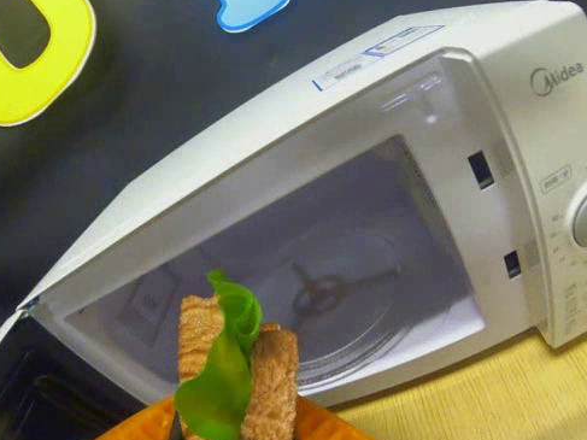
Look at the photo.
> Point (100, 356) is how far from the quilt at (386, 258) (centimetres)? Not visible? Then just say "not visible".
not visible
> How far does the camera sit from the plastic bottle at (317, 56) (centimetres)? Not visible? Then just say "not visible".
not visible
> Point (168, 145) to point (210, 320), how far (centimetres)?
45.4 cm
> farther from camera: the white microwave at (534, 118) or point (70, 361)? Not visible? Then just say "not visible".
point (70, 361)
